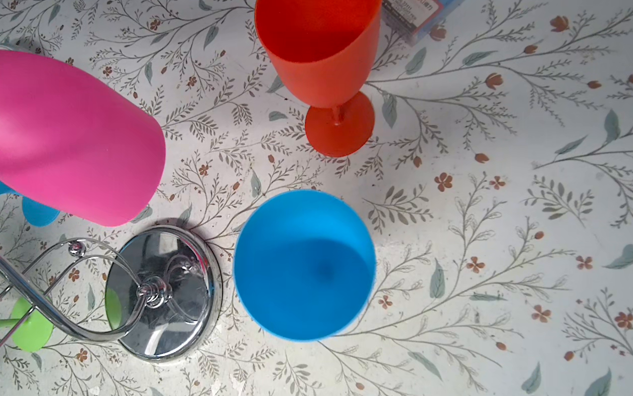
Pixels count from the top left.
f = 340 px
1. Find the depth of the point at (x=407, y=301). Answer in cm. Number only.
33.7
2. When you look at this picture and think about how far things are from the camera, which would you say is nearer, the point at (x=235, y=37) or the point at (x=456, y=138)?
point at (x=456, y=138)
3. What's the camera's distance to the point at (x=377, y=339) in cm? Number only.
33.3
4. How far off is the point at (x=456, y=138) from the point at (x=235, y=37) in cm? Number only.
28.4
